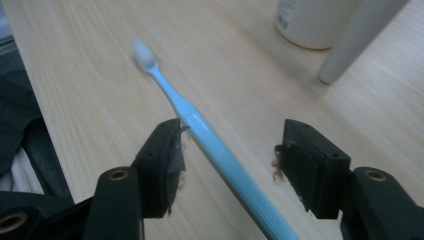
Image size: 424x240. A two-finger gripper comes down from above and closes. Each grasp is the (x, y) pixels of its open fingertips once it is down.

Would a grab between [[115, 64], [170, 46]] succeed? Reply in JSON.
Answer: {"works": true}

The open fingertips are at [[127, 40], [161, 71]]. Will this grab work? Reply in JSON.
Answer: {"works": false, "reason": "slips"}

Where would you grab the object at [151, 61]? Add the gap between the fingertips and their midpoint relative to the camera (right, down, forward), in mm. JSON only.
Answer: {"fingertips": [[125, 66], [163, 51]], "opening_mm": 35, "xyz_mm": [-57, -52, 185]}

